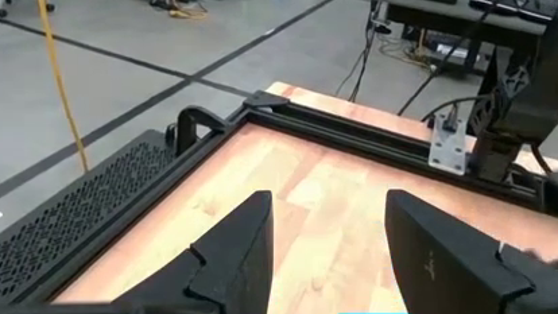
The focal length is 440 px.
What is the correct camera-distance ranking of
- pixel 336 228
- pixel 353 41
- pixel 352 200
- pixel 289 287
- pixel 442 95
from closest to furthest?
pixel 289 287, pixel 336 228, pixel 352 200, pixel 442 95, pixel 353 41

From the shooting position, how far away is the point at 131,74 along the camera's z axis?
2.810m

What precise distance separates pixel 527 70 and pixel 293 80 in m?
2.574

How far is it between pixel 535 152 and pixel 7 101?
8.287ft

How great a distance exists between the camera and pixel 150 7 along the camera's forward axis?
404.0 cm

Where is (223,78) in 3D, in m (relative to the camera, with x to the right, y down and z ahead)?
(-0.375, -0.527, 2.912)

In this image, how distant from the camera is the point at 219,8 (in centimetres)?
427.0

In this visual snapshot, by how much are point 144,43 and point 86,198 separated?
8.971ft

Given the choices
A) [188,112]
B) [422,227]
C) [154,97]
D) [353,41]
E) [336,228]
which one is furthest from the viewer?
[353,41]

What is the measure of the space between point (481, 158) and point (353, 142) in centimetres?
17.8

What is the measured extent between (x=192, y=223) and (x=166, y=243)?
0.040 meters

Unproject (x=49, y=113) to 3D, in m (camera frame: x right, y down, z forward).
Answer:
(-1.204, -0.227, 2.283)

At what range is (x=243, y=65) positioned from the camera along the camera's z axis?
10.393 ft

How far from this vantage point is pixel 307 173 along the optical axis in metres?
0.593

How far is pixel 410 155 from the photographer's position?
634 mm

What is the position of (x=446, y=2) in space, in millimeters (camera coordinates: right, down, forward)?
(400, -369, 1007)

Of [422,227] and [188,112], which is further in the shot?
[188,112]

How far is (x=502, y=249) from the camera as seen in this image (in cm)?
7.1

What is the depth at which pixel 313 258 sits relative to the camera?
1.524 feet

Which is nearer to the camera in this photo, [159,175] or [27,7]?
[159,175]

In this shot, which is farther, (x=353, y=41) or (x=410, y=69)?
(x=353, y=41)

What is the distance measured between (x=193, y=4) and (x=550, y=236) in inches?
168.09

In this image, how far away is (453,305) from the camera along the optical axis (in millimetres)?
71
